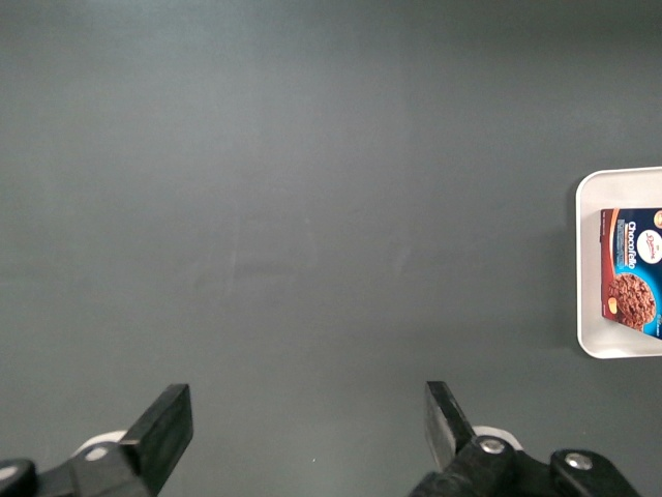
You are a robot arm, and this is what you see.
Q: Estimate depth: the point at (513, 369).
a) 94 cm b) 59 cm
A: b
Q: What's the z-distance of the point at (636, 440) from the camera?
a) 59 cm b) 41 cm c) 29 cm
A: a
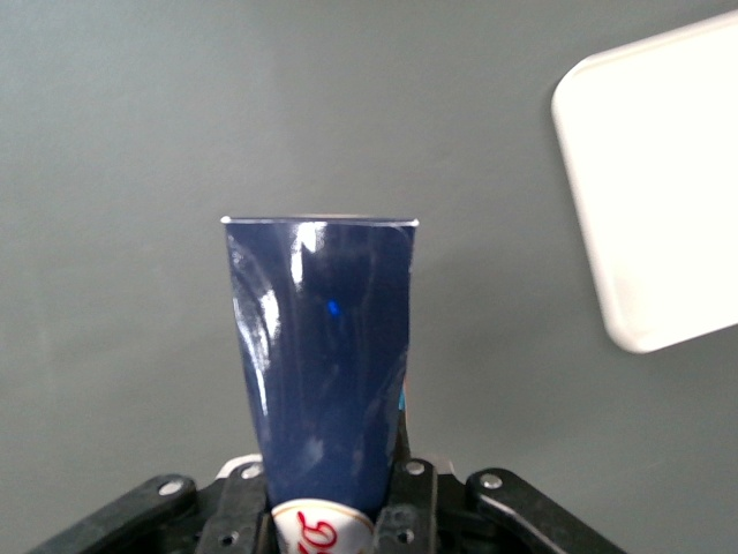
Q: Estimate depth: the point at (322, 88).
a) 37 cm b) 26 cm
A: a
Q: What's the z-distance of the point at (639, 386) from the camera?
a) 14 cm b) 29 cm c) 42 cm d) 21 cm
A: c
